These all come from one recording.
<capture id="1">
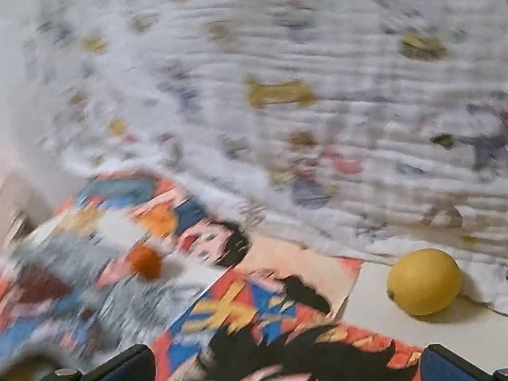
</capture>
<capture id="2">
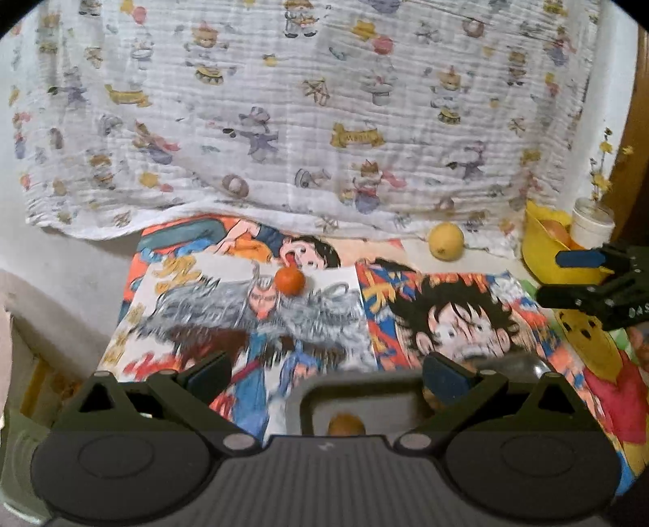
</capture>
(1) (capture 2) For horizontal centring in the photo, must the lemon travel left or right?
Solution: Left
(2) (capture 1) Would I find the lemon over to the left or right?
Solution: Right
